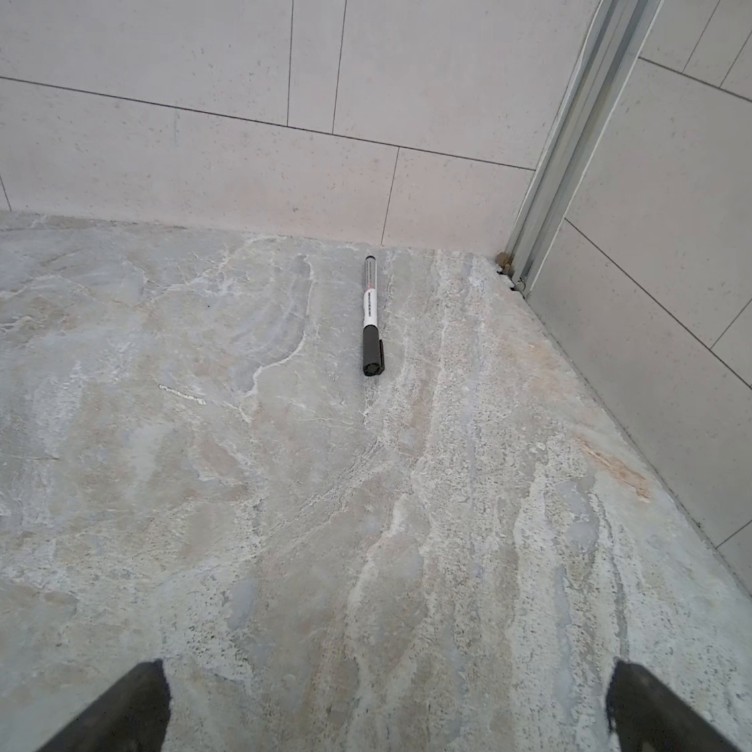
Prompt: What translation, sideways and vertical only, points the jaws at the marker located at (370, 317)?
Response: left by 0.8 in, up by 0.0 in

